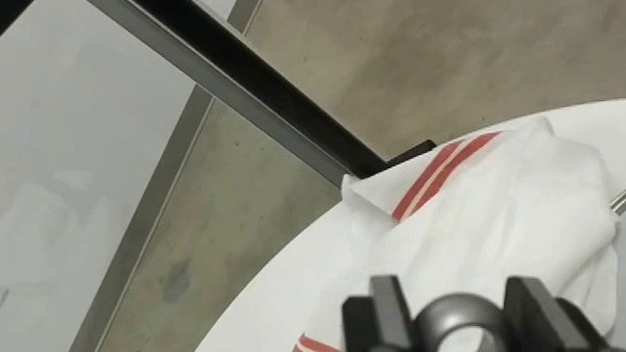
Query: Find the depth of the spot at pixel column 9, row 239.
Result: Roughly 2.57 meters.
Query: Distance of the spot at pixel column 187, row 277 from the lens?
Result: It's about 2.62 meters away.
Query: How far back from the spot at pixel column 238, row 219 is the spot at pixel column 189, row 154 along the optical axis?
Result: Around 0.59 meters deeper.
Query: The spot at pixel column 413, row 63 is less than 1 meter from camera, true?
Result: no
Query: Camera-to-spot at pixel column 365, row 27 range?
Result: It's about 2.59 meters away.
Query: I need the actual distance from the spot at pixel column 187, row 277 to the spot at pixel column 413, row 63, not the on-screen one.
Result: Estimated: 1.13 meters.
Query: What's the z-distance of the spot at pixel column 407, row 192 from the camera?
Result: It's 0.64 meters away.
